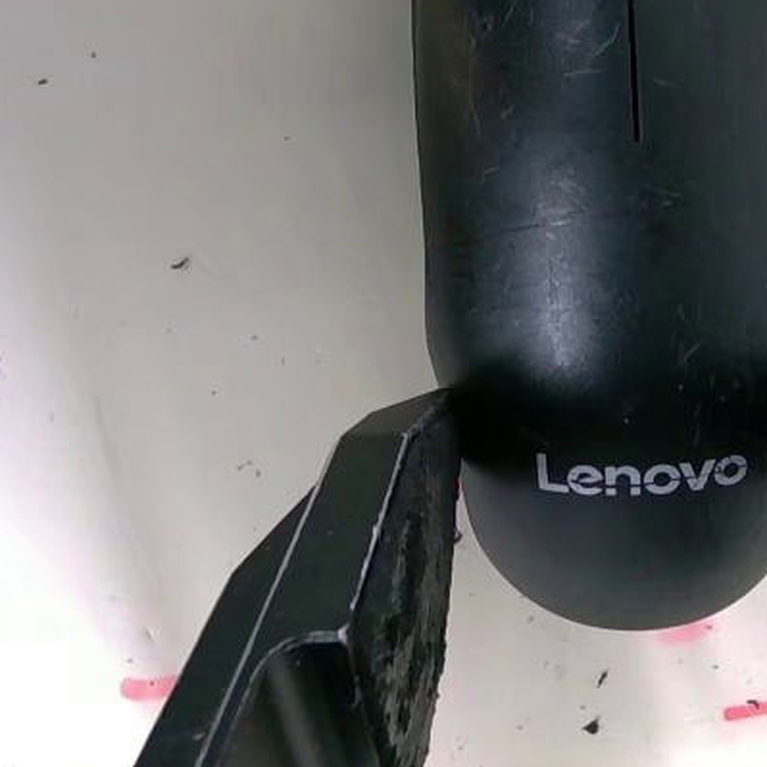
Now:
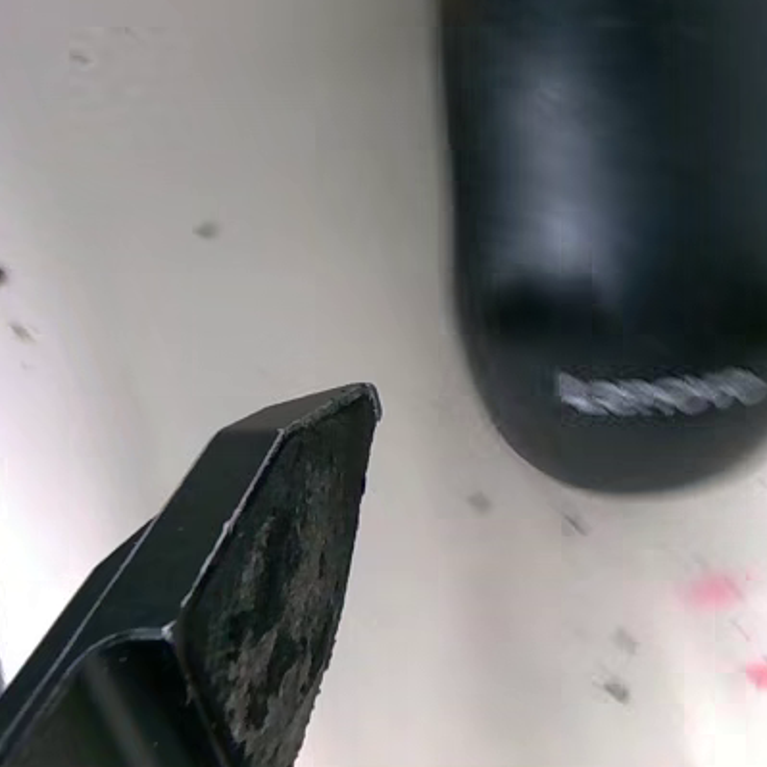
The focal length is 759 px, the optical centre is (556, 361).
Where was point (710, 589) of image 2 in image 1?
[692, 630]
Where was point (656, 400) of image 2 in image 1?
moved
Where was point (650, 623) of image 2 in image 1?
[632, 663]
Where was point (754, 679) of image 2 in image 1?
[734, 718]
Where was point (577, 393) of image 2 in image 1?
moved
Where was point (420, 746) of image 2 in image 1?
out of view
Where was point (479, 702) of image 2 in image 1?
[459, 740]
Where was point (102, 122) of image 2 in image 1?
[76, 147]
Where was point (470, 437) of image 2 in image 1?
hidden
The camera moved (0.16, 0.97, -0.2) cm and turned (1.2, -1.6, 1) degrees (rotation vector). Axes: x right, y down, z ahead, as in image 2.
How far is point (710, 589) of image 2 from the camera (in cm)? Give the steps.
Same point in image 1: (692, 630)
Lens distortion: small
Corrected for the turn = (692, 630) rotated by (-1.2, 1.6, -1) degrees = (720, 647)
Parallax in y = 647 − 589 = 58 px
Pixels from centre = 647 − 361 = 286 px
Depth = (focal length × move down − pixels from centre × move ahead) ÷ parallax = (759 × 0.97 − 286 × (-0.2)) ÷ 58 = (736.23 − (-57.2)) ÷ 58 = 793.43 ÷ 58 = 13.7 cm
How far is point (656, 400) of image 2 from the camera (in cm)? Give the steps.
Same point in image 1: it moved, so can't triangulate
Estimated depth ≈ 10.1 cm
